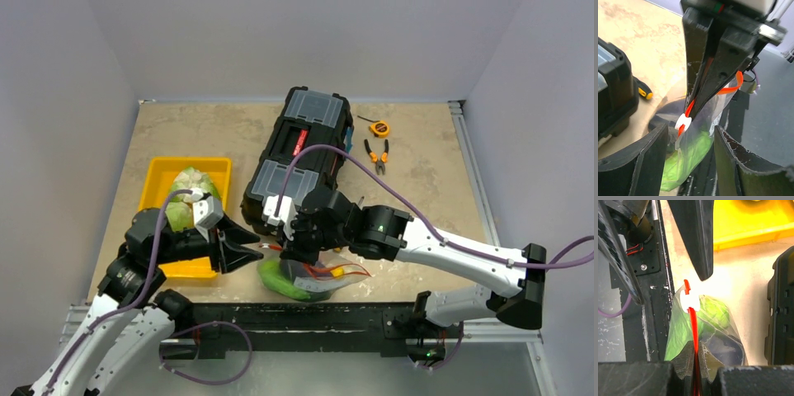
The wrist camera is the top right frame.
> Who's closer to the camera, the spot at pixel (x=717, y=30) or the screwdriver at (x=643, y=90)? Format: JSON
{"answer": "spot at pixel (x=717, y=30)"}
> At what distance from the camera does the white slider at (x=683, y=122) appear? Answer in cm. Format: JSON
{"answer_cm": 18.7}
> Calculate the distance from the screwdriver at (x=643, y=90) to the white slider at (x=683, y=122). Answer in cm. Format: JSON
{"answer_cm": 28.3}
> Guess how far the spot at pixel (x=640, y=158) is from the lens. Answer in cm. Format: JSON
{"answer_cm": 7.9}
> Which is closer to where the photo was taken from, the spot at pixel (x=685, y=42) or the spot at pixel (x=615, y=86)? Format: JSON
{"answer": "spot at pixel (x=685, y=42)"}
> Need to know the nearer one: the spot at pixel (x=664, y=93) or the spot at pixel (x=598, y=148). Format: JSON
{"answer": "spot at pixel (x=598, y=148)"}
